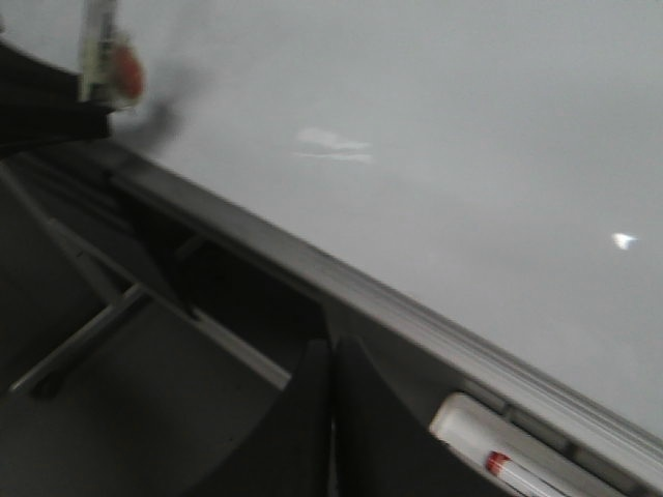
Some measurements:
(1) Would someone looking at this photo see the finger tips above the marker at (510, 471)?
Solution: Yes.
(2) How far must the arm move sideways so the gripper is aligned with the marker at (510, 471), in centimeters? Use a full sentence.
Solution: Laterally, the marker at (510, 471) lies away from the gripper tips by 11.6 centimeters right.
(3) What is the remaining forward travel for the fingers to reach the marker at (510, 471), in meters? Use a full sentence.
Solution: In the pointing direction, the distance still to close between the jaws and the marker at (510, 471) is 0.158 meters.
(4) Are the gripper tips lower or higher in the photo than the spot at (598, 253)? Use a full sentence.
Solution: In the photo, the gripper tips appear lower than the spot at (598, 253).
